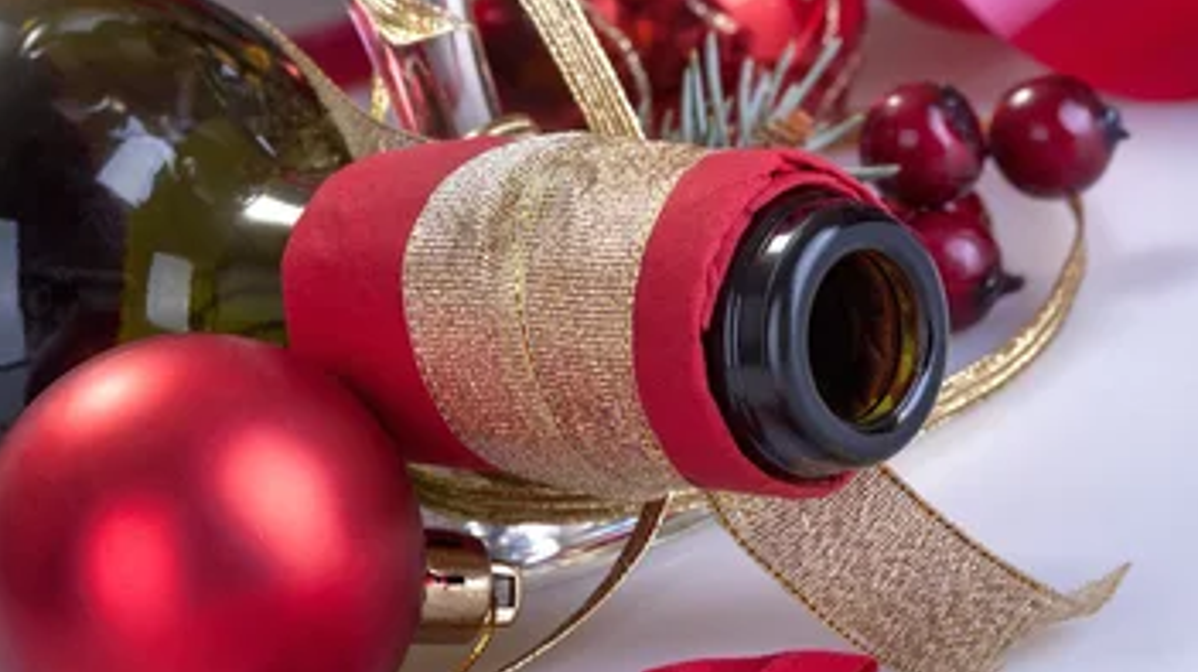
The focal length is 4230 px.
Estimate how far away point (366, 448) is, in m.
0.45
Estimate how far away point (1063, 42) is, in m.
0.61
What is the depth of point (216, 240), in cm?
49.3
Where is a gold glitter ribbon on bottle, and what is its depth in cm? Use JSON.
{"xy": [595, 438], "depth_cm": 44.0}
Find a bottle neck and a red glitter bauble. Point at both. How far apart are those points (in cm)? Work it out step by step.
Bottle neck: at (827, 339), depth ≈ 44.6 cm
Red glitter bauble: at (196, 561), depth ≈ 43.8 cm
Gap across the image ≈ 7.0 cm
Depth gap = 44.6 - 43.8 = 0.8 cm
Total distance = √(gap across the image² + depth gap²) = √(7.0² + 0.8²) = 7.0 cm
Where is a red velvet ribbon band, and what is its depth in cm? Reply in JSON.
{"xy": [660, 322], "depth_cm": 42.7}
